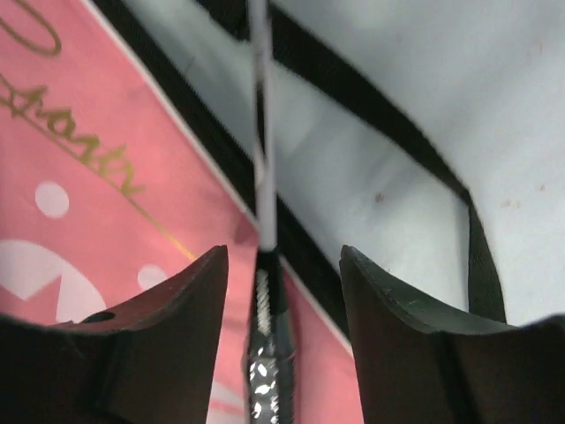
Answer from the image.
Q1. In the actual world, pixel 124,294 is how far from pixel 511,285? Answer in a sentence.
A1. The 3D distance between pixel 124,294 and pixel 511,285 comes to 199 mm.

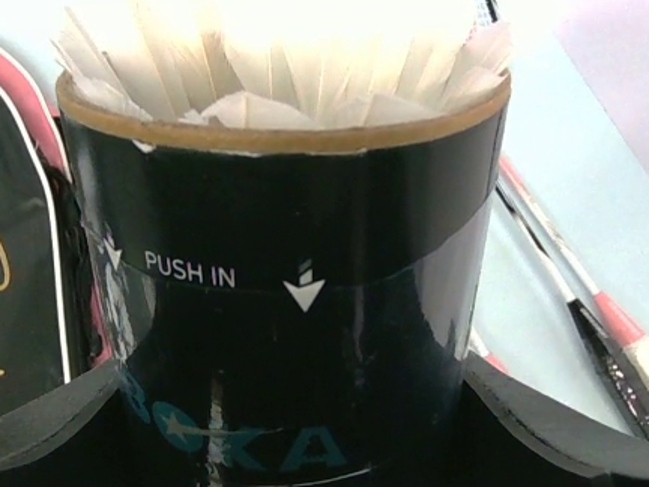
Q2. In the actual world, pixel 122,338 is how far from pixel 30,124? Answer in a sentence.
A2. The 3D distance between pixel 122,338 and pixel 30,124 comes to 332 mm.

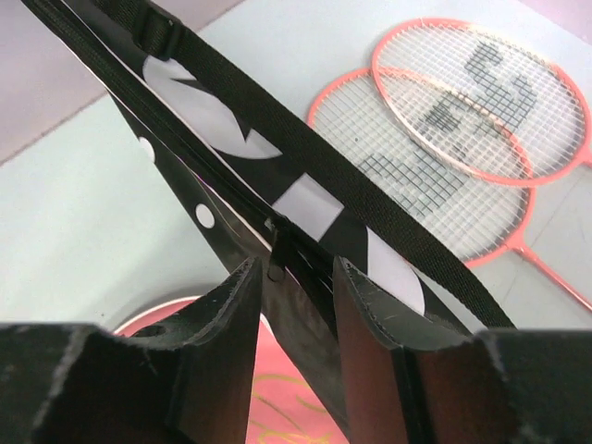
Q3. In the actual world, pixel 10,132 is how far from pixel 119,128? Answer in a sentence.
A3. The 3D distance between pixel 10,132 and pixel 119,128 comes to 130 mm.

